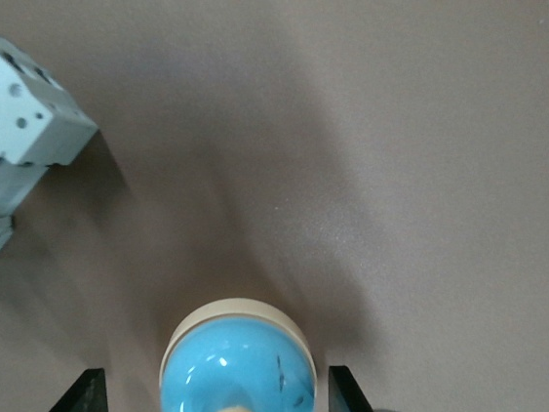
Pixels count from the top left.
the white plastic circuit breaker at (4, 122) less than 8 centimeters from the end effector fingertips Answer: no
